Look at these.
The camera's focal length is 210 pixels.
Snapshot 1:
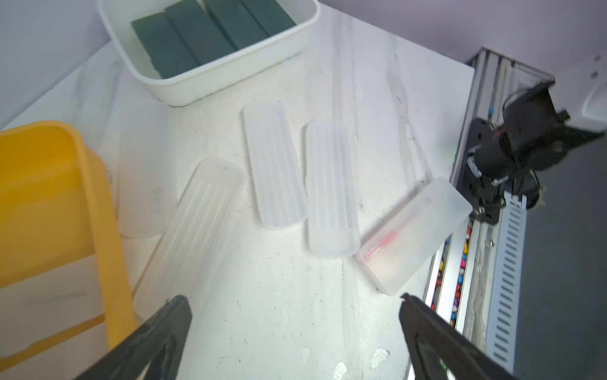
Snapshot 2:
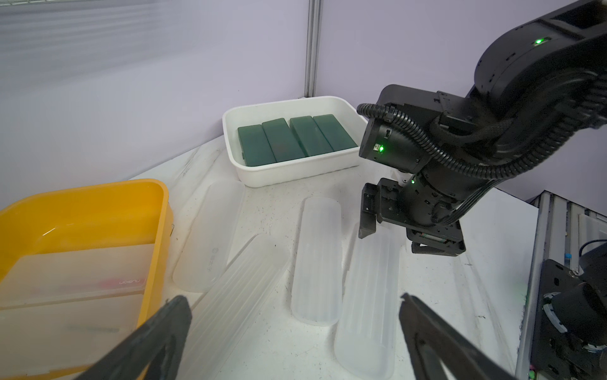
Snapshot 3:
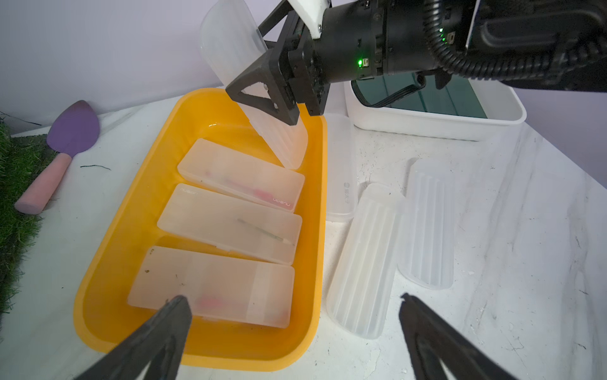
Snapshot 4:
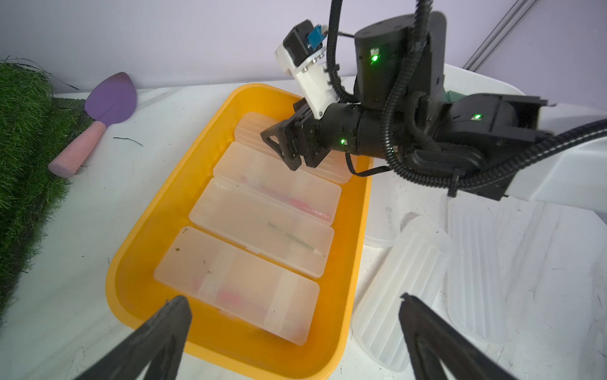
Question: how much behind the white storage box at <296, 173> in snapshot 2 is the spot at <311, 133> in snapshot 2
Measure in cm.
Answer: ~11.2cm

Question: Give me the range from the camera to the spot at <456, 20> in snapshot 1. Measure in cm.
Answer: ~49.2cm

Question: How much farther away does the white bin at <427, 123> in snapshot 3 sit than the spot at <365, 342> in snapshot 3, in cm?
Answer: ~13.5cm

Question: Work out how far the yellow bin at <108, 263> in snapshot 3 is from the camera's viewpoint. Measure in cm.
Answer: ~23.4cm

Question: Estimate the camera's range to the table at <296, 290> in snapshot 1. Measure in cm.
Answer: ~29.9cm

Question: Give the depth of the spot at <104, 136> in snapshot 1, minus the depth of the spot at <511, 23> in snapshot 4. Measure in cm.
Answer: -22.2cm

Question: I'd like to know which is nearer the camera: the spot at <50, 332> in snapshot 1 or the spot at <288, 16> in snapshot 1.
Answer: the spot at <50, 332> in snapshot 1

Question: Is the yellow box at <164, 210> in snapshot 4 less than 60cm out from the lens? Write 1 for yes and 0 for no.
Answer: 1

